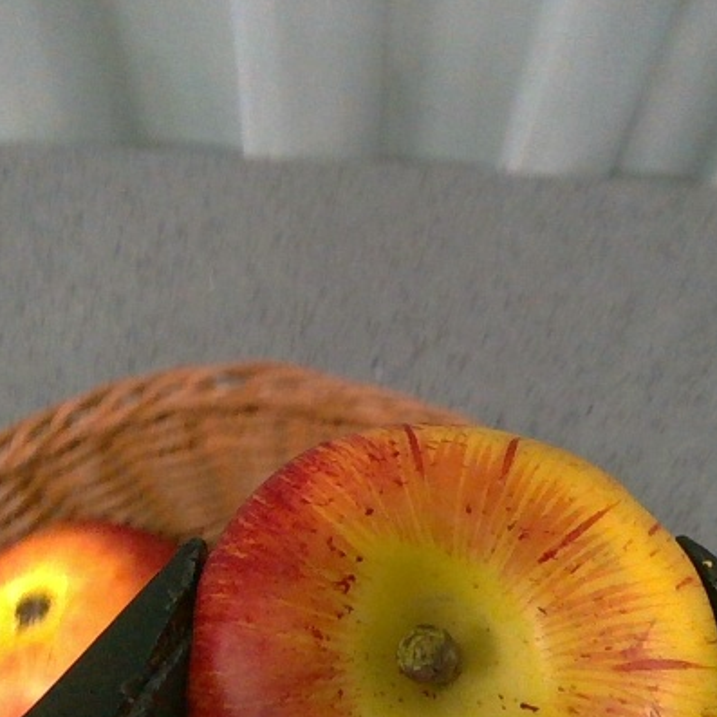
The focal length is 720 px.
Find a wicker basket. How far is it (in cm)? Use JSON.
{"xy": [163, 452], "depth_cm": 21.9}
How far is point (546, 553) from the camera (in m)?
0.081
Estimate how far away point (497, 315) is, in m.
0.330
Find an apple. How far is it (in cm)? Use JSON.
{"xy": [452, 629], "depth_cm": 8.1}
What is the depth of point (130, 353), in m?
0.307
